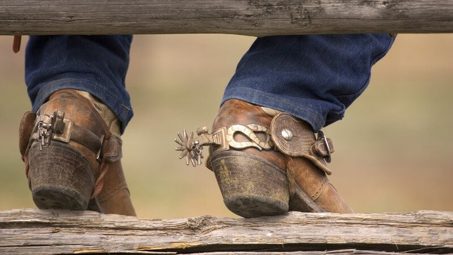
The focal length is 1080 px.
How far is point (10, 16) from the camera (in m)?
1.103
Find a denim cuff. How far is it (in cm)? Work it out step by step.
Location: (276, 104)
Endpoints: (227, 89), (341, 114)
Apparent size = √((341 − 227)² + (114 − 89)²) = 117 px
True size ≈ 12.8 cm
Depth = focal length × true size ÷ apparent size = 1080 × 12.8 ÷ 117 = 118.2 cm
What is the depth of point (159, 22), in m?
1.095
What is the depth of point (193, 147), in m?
1.160
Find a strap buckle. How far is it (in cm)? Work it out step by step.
Location: (327, 147)
Endpoints: (320, 131), (330, 161)
Apparent size = √((330 − 320)² + (161 − 131)²) = 32 px
True size ≈ 3.6 cm
Depth = focal length × true size ÷ apparent size = 1080 × 3.6 ÷ 32 = 121.5 cm
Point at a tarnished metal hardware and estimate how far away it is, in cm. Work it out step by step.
Location: (221, 140)
Endpoints: (175, 148), (269, 134)
Apparent size = √((269 − 175)² + (148 − 134)²) = 95 px
True size ≈ 10.3 cm
Depth = focal length × true size ÷ apparent size = 1080 × 10.3 ÷ 95 = 117.1 cm
